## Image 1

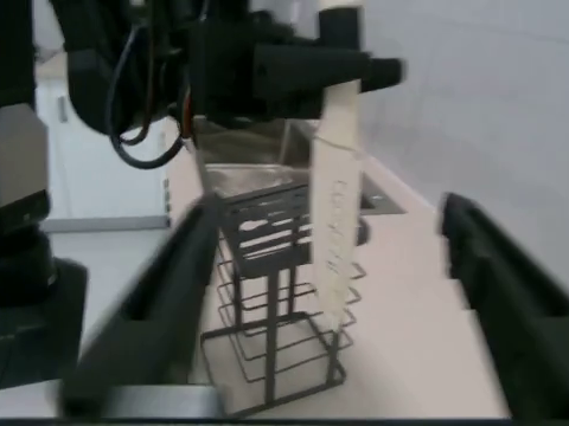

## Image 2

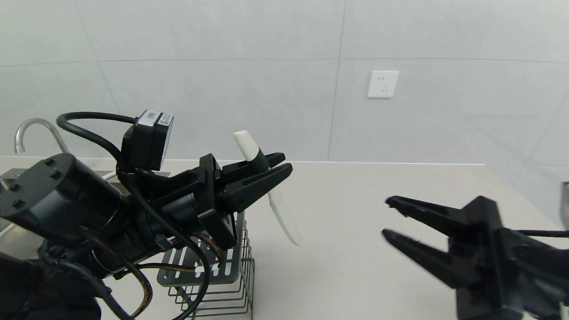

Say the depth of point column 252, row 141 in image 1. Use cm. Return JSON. {"estimate_cm": 123.4}
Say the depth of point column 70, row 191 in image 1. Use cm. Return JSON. {"estimate_cm": 161.3}
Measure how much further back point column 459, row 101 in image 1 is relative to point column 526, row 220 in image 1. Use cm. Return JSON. {"estimate_cm": 15.0}
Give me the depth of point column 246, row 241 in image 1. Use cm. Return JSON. {"estimate_cm": 33.5}
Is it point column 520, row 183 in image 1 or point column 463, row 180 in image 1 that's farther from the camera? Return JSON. {"estimate": "point column 463, row 180 in image 1"}
